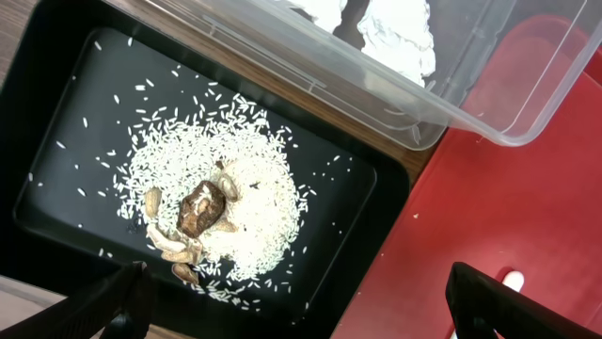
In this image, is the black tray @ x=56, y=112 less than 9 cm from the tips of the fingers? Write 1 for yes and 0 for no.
0

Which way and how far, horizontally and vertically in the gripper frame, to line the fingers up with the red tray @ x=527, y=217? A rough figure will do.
0.22 m to the right / 0.10 m down.

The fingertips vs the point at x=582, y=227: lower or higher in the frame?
Lower.

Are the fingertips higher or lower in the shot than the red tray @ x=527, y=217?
Lower.

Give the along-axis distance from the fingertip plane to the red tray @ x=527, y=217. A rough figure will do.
0.18 m.

